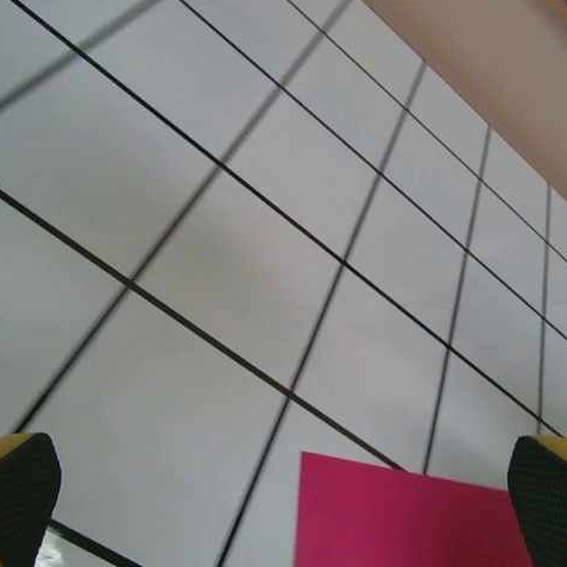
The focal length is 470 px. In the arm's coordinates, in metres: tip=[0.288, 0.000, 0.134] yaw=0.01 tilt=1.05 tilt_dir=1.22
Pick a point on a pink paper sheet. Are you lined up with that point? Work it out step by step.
Pink paper sheet: at (365, 516)
Going straight down, the gripper lands at: (116, 492)
Offset right in the picture: about 0.130 m
Offset up in the picture: about -0.006 m
Picture right, in the arm's axes = (cos(yaw), sin(yaw)) = (cos(0.01), sin(0.01)) = (1.000, 0.010)
Picture up, in the arm's axes = (-sin(yaw), cos(yaw)) = (-0.010, 1.000)
Move = offset right * picture right + offset up * picture up = 0.130 * (1.000, 0.010) + (-0.006) * (-0.010, 1.000) = (0.130, -0.005) m
Target = tip + move = (0.288, 0.000) + (0.130, -0.005) = (0.418, -0.005) m
Distance to move = sqrt(0.130^2 + (-0.005)^2) = 0.130 m
Lined up (within 0.02 m)? 0.130 >= 0.02, so no
